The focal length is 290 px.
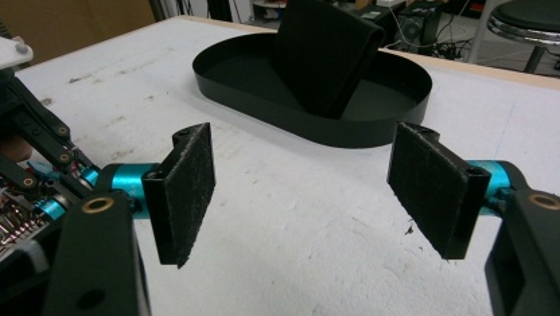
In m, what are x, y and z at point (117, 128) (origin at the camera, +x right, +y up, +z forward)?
(-0.183, 0.033, 0.328)

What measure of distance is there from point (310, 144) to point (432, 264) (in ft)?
0.460

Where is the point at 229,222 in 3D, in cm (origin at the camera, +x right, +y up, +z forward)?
(-3.7, -4.7, 21.4)

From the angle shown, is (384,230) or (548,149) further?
(548,149)

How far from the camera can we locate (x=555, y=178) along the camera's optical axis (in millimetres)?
218

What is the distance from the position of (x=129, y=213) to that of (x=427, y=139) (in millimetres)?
86

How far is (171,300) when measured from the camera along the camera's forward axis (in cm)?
17.4

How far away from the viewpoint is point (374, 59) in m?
0.353

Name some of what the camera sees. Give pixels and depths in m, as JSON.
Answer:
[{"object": "wallet", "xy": [323, 51], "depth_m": 0.298}, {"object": "tray", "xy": [370, 125], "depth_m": 0.246}]

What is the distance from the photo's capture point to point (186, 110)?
34.3cm

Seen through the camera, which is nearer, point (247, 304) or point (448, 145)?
point (247, 304)

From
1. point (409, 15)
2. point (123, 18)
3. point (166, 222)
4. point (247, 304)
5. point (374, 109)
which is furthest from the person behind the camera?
point (123, 18)

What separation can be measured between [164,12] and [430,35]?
5.155ft

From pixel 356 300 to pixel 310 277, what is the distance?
2.9 centimetres

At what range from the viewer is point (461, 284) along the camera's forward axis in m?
0.166

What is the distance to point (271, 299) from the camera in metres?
0.170

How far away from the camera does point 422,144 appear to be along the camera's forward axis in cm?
9.0

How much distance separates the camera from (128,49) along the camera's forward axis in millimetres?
538
